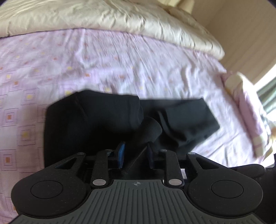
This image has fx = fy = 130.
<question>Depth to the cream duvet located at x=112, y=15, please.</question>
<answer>Close to 38 centimetres.</answer>
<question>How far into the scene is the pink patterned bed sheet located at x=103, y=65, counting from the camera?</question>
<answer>Around 31 centimetres.</answer>
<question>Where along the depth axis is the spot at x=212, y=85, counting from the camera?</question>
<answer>Its depth is about 52 centimetres.</answer>
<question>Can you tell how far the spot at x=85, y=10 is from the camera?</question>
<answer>It's about 33 centimetres away.</answer>
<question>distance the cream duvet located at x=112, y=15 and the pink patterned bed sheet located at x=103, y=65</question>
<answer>About 27 centimetres.</answer>
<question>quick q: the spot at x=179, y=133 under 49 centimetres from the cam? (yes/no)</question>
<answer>Yes.</answer>
